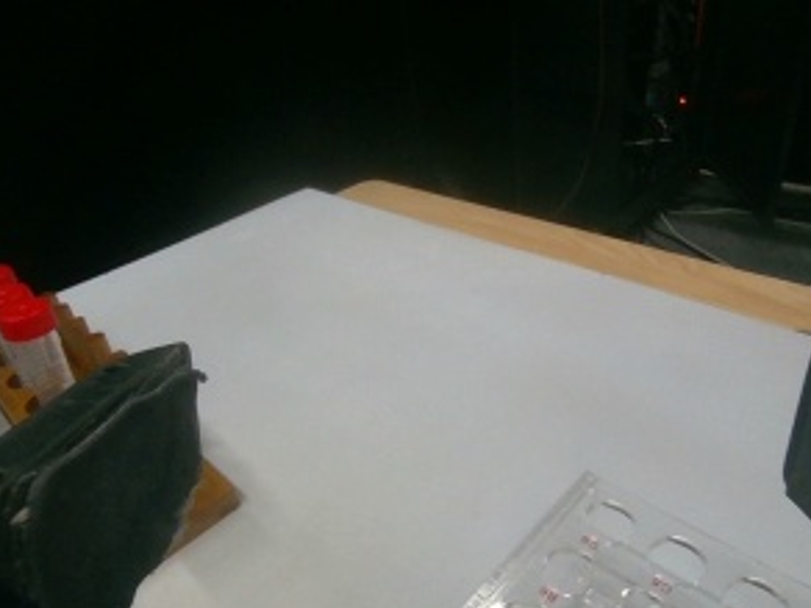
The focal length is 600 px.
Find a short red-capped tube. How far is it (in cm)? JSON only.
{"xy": [26, 326], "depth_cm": 25.1}
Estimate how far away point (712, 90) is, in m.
1.923
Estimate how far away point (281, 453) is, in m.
0.354
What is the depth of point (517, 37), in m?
1.457
